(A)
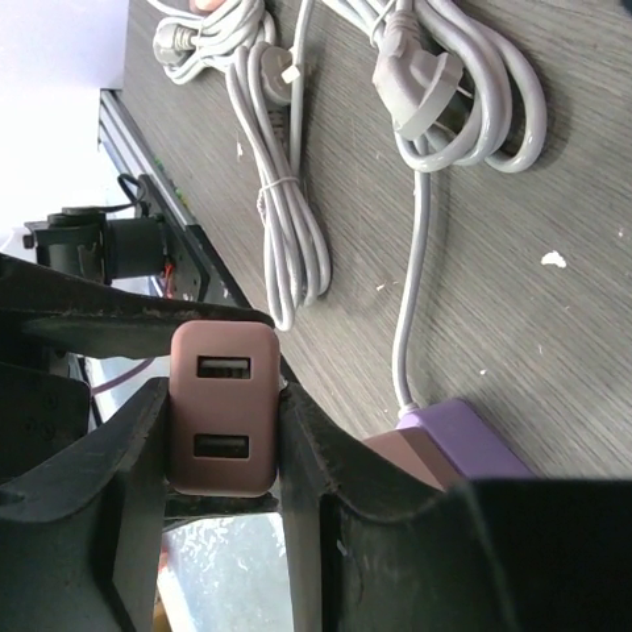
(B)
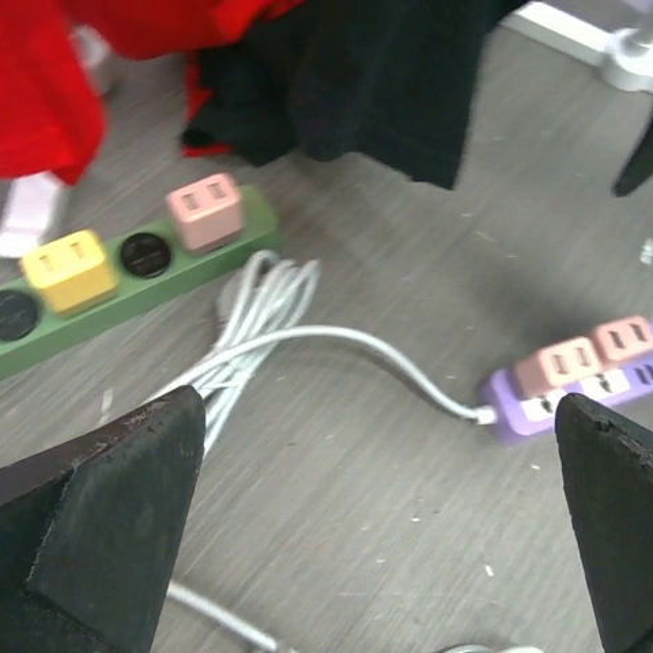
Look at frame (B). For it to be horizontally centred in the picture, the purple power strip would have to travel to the left.
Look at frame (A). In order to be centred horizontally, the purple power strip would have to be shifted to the left.
